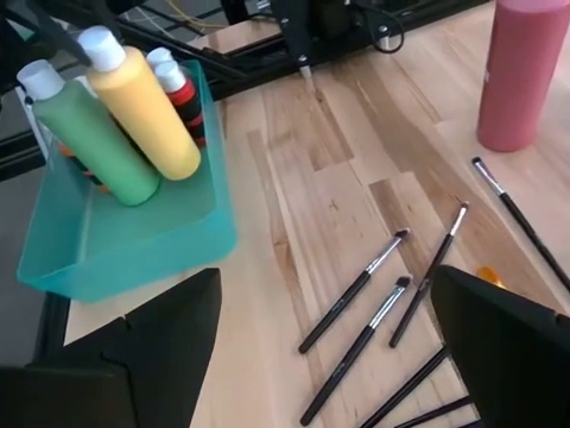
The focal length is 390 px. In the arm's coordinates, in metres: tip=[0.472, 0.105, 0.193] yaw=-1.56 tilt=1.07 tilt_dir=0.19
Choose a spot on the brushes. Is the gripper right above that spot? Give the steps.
Brushes: at (386, 308)
Spot straight below the gripper: (403, 417)
Error right in the picture ≈ 0.001 m
Error up in the picture ≈ 0.074 m
Picture right, in the arm's axes = (cos(yaw), sin(yaw)) = (cos(-1.56), sin(-1.56)) = (0.011, -1.000)
Picture up, in the arm's axes = (-sin(yaw), cos(yaw)) = (1.000, 0.011)
Move = error right × picture right + error up × picture up = 0.001 × (0.011, -1.000) + 0.074 × (1.000, 0.011) = (0.074, 0.000) m
Goal = tip + move = (0.472, 0.105) + (0.074, 0.000) = (0.546, 0.105) m
Length of the move = √(0.074² + 0.000²) = 0.074 m
Lined up (within 0.02 m)? 0.074 ≥ 0.02, so no
